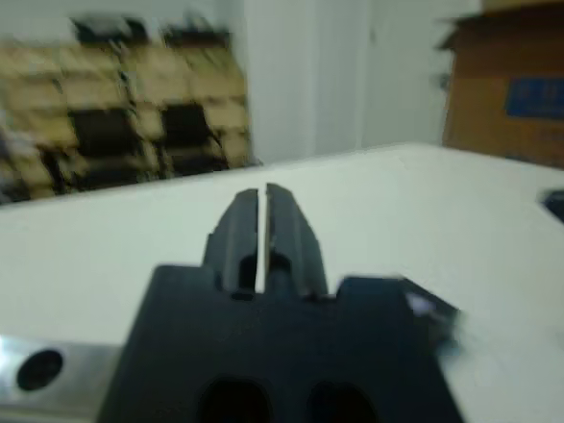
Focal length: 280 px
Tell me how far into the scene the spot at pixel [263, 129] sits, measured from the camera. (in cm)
Approx. 247.4 cm

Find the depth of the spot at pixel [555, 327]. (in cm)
Approx. 22.5 cm

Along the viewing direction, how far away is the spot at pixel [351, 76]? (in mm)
Approx. 2514 mm

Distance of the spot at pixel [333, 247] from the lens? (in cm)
Approx. 29.8 cm

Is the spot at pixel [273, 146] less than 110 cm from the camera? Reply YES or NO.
NO

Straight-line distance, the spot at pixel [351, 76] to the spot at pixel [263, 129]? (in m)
Approx. 0.873 m

